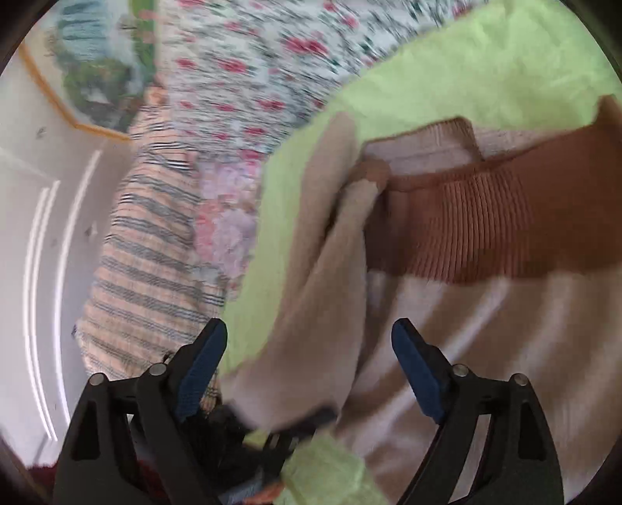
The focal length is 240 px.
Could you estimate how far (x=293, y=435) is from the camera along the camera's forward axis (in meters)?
0.133

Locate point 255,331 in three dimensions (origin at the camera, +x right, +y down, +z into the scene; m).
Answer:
(-0.112, 0.155, 0.479)

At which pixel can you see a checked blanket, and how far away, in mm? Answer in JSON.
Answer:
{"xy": [148, 253], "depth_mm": 624}

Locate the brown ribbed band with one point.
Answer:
(486, 229)

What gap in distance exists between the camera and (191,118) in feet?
1.517

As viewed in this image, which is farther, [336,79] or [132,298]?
[132,298]

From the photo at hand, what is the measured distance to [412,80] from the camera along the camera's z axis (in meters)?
0.183

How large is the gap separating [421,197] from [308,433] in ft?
0.665

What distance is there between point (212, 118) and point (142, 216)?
0.386 m

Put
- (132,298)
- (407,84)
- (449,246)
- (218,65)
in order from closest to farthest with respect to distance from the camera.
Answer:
(449,246) → (407,84) → (218,65) → (132,298)

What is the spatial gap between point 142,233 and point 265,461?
2.383 feet

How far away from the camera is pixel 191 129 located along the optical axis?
51.4cm

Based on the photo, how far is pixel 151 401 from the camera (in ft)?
0.168

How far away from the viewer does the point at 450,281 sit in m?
0.143

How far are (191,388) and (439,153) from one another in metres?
0.234

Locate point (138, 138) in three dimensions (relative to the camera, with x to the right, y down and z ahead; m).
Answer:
(-0.635, -0.445, 0.643)

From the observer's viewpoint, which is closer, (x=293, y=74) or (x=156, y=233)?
(x=293, y=74)

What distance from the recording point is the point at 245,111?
402 millimetres

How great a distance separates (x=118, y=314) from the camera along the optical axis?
571 millimetres
